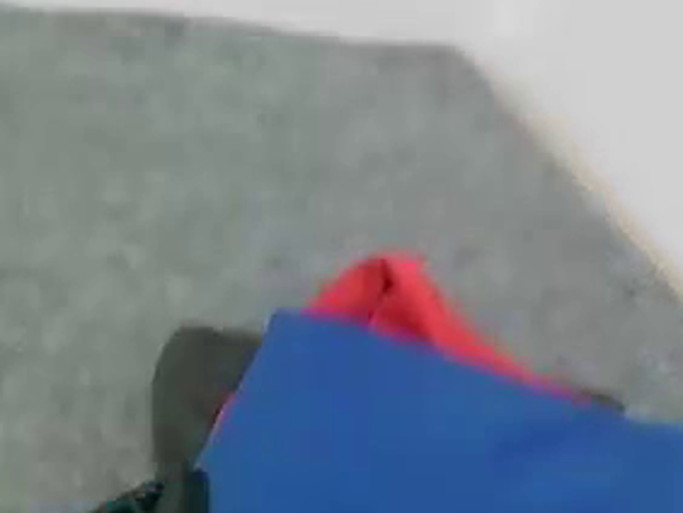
- Let me know the depth of the spot at pixel (289, 32). Reply in plain English.
- The z-distance from the camera to the spot at pixel (289, 32) is 55.1 cm.
- quick q: the spot at pixel (415, 119) farther from cam than the spot at pixel (265, 228)? (yes/no)
- Yes
- Judging from the image, how far is the spot at pixel (289, 32) from the spot at pixel (623, 211)? Reply in plain English.
- The 3D distance between the spot at pixel (289, 32) and the spot at pixel (623, 211) comes to 18.6 cm.
- Let me know the depth of the spot at pixel (623, 211). Reply in plain English.
- The estimated depth of the spot at pixel (623, 211) from the camera is 53.4 cm.
